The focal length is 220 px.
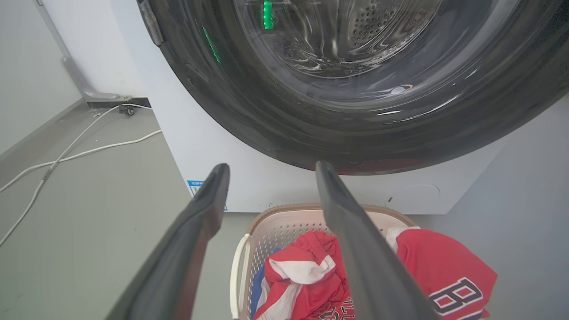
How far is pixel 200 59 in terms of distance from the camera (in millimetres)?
265

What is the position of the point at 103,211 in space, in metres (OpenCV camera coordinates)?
(-0.493, 0.157, 0.585)

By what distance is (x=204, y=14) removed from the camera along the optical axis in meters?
0.242

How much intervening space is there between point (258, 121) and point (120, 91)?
990 mm

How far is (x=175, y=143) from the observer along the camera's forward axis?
0.394 meters

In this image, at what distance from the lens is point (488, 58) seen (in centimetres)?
24.8

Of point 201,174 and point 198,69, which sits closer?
point 198,69

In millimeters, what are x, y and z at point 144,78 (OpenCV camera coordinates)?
(-201, -111, 311)

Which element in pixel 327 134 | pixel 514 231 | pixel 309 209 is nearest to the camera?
pixel 327 134

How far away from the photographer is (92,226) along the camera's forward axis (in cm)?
55.2

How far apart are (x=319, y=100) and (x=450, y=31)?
196 millimetres

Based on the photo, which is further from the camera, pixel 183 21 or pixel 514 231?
pixel 514 231

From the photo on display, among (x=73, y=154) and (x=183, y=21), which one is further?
(x=73, y=154)

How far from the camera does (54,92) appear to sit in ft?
2.690

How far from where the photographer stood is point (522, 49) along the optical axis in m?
0.229

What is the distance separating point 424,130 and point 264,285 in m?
0.346

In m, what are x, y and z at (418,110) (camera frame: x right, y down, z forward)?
(0.188, -0.061, 0.299)

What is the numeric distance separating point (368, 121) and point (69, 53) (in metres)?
1.201

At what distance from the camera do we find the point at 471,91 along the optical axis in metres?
0.268

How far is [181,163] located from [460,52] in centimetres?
48.3

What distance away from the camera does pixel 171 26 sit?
0.783 feet

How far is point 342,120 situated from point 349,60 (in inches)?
3.84

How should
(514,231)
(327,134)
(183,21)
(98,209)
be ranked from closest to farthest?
(183,21) → (327,134) → (514,231) → (98,209)
